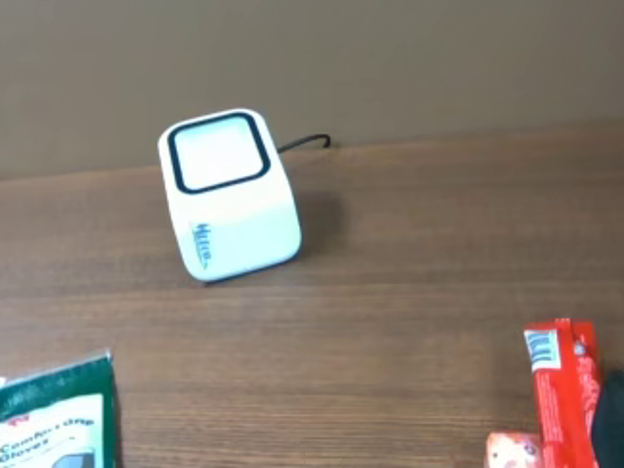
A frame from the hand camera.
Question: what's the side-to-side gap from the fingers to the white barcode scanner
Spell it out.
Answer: Five centimetres to the left

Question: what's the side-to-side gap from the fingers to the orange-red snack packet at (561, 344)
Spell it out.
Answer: Thirteen centimetres to the right

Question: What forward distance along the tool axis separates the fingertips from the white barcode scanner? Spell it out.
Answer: Thirty-five centimetres

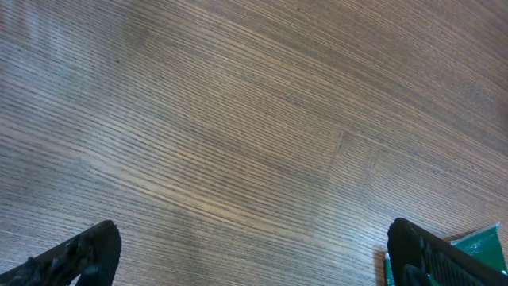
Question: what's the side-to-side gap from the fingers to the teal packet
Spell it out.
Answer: Twenty-two centimetres to the right

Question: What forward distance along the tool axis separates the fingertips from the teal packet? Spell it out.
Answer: Eleven centimetres

